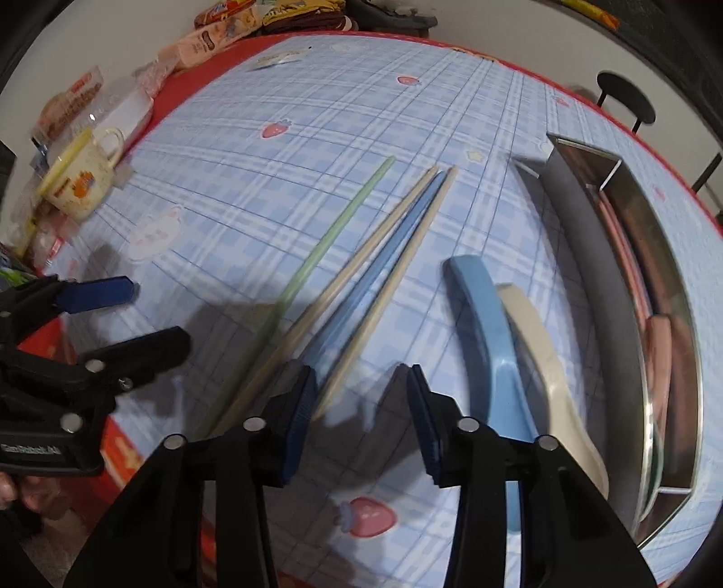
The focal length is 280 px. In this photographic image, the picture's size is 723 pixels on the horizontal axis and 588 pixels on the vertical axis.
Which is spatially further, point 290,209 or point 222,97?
point 222,97

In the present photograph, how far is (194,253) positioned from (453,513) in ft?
0.720

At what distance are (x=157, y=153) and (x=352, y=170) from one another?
9.89 inches

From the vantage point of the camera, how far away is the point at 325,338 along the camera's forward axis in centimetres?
13.9

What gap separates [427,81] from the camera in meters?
0.234

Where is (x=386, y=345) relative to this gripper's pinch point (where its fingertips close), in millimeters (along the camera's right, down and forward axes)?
(12, -15, 7)

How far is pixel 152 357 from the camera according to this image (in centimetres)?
8.3

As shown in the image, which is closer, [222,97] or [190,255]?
[190,255]

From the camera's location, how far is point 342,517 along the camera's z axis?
4.14 inches

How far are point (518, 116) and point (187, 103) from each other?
43.6cm

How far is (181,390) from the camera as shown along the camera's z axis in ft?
0.433

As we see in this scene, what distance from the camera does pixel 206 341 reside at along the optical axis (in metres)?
0.142

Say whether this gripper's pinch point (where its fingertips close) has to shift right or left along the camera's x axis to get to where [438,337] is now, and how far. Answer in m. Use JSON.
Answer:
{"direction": "right", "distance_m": 0.039}

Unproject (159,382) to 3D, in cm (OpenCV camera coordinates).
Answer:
(-12.4, 5.0, 13.4)

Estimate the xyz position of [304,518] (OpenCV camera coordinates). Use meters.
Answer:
(-0.028, 0.108, 0.105)

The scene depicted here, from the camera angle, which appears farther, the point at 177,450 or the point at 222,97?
the point at 222,97

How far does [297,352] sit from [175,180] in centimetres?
20.6

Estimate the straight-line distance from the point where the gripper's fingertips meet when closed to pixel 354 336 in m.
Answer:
0.021

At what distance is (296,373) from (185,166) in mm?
224

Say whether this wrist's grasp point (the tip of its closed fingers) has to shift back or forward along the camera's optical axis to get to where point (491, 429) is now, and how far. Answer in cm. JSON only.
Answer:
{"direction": "back", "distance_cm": 5.8}

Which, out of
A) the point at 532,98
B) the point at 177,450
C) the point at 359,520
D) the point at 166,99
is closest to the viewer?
the point at 177,450

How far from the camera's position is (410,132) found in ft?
0.640

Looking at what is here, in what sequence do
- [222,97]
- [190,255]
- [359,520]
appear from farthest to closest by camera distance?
[222,97] → [190,255] → [359,520]

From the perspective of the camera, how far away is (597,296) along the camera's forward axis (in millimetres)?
125

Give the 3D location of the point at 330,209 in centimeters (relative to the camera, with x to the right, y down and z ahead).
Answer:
(-1.8, -5.7, 16.9)

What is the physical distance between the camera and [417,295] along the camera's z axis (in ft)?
0.473

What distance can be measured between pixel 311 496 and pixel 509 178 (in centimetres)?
24.0
